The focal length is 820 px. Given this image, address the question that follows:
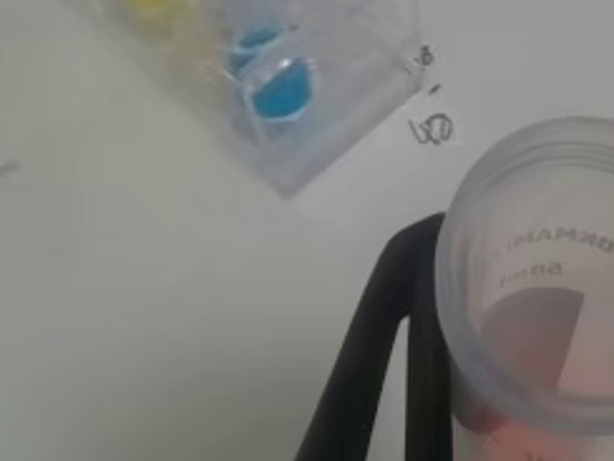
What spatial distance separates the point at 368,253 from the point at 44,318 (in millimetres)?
129

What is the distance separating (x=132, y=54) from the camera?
40.6 cm

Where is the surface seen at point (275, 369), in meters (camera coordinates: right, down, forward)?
(-0.011, 0.053, 0.321)

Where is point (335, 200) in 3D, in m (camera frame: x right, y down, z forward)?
(0.013, -0.012, 0.352)

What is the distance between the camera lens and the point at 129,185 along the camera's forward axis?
0.37 m

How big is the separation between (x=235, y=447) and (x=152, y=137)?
146mm

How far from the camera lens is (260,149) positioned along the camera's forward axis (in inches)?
14.45

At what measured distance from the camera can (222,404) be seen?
31.8 cm

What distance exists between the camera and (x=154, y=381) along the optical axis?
0.33 meters

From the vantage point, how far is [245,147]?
14.66 inches

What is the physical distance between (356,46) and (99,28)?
0.414 ft

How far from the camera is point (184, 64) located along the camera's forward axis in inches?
15.69

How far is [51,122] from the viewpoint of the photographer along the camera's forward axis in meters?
0.39

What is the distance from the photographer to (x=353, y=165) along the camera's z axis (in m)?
0.36

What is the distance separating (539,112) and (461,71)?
41mm

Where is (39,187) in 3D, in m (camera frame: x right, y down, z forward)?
(-0.110, -0.017, 0.378)
